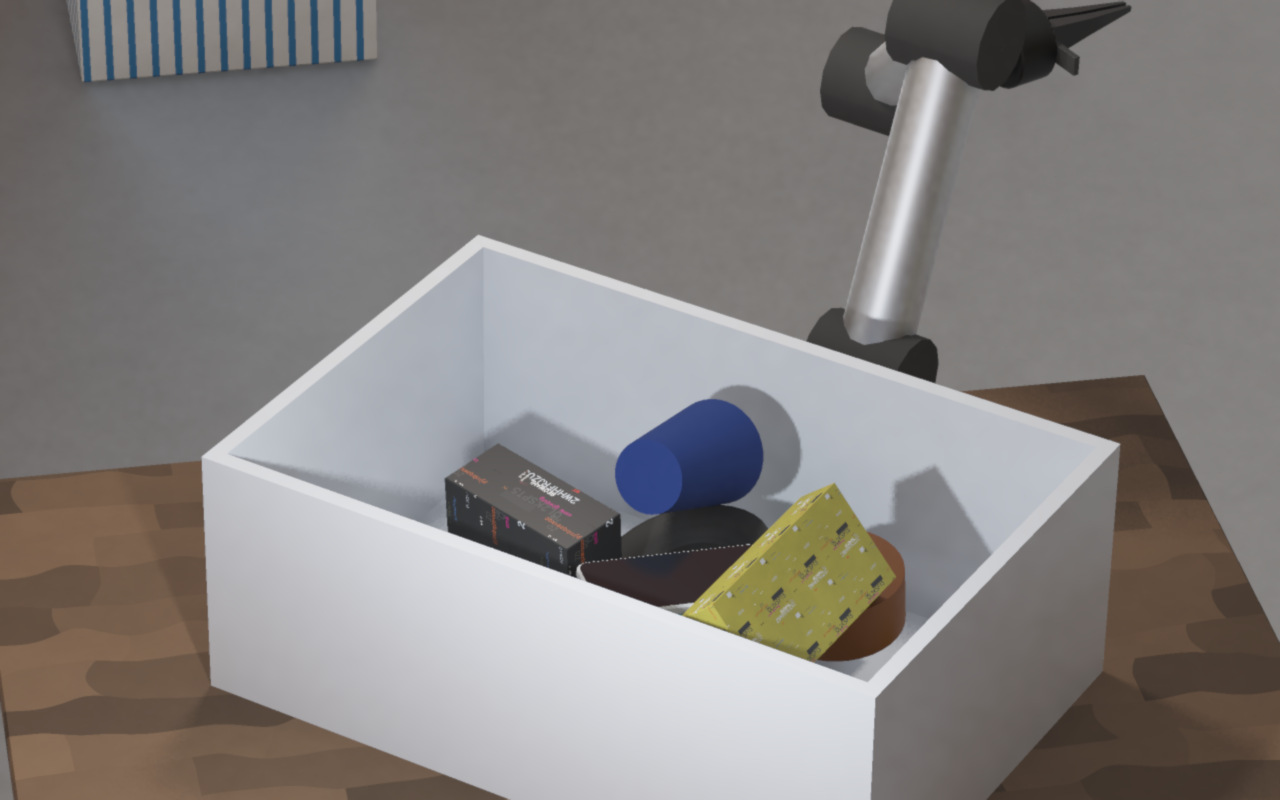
Q: i need the depth for the box at (x=799, y=579)
In feet, please. Return JSON.
A: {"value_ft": 12.6}
Q: Guess how far the cup at (x=692, y=460) is from the lens. In feet, please. Return JSON.
A: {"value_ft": 12.9}
Q: What distance is the spot at pixel (x=979, y=105) from the camera at (feet)? Return JSON.
A: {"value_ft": 20.3}
Q: please estimate depth for the spot at pixel (x=650, y=275)
In feet, please. Return JSON.
A: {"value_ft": 19.2}
Q: The spot at pixel (x=470, y=23) is further than the spot at pixel (x=186, y=789) by how much (feet)? Return JSON.
A: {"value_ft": 8.0}
